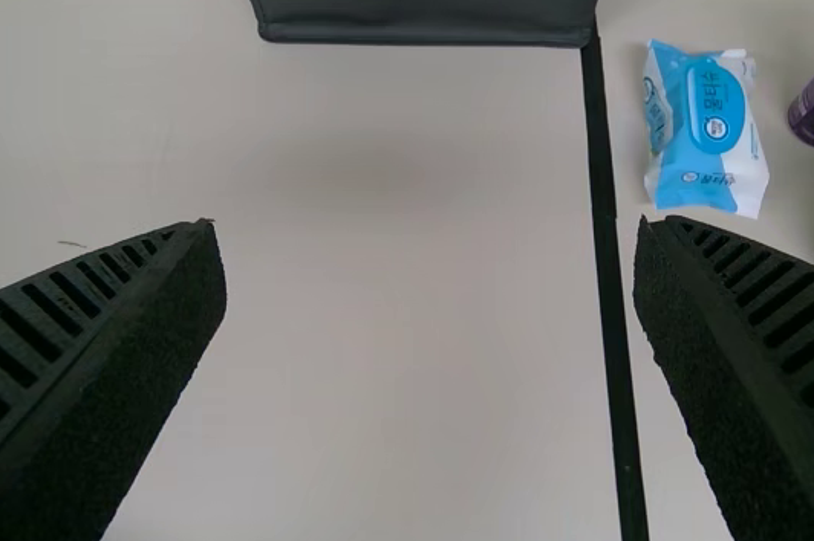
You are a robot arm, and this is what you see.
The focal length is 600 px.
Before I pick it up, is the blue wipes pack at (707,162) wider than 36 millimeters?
Yes.
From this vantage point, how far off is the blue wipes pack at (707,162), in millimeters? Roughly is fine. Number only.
439
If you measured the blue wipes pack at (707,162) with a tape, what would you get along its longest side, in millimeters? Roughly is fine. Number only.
120
